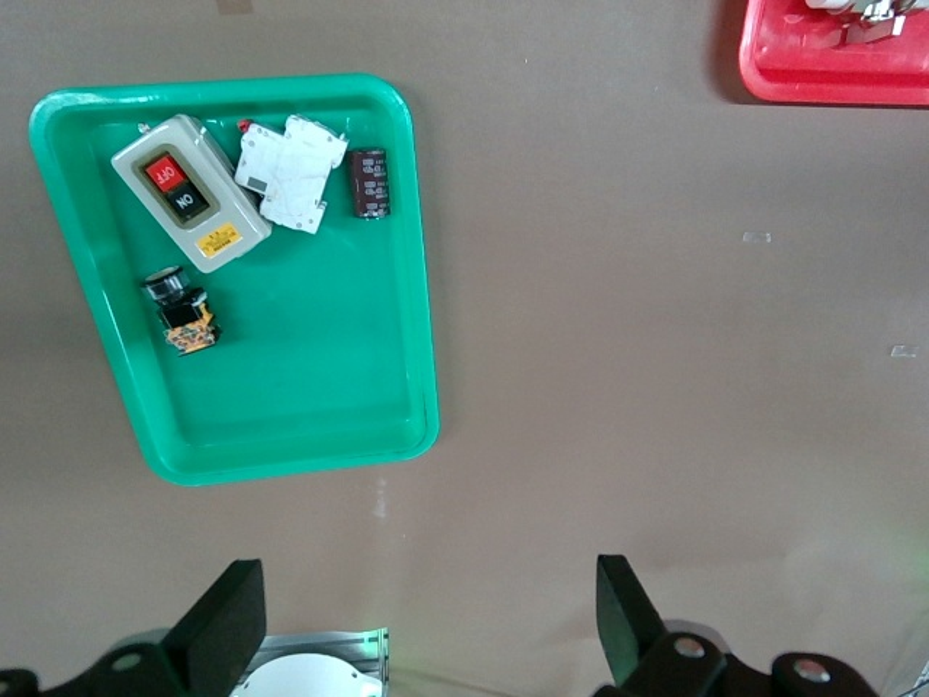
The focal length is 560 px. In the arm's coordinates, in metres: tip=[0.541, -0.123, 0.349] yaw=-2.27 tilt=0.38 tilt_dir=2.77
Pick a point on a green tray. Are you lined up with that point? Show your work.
Green tray: at (317, 378)
Where the gripper would land: (402, 257)
Offset right in the picture ≈ -0.085 m
Offset up in the picture ≈ -0.115 m
Picture right, in the arm's axes = (cos(yaw), sin(yaw)) = (cos(-2.27), sin(-2.27)) = (-0.644, -0.765)
Picture up, in the arm's axes = (-sin(yaw), cos(yaw)) = (0.765, -0.644)
Move = offset right * picture right + offset up * picture up = -0.085 * (-0.644, -0.765) + (-0.115) * (0.765, -0.644) = (-0.033, 0.139) m
Target = tip + move = (0.541, -0.123) + (-0.033, 0.139) = (0.508, 0.016) m
Length of the move = sqrt((-0.033)^2 + 0.139^2) = 0.143 m
Lined up (within 0.02 m)? 0.143 >= 0.02, so no
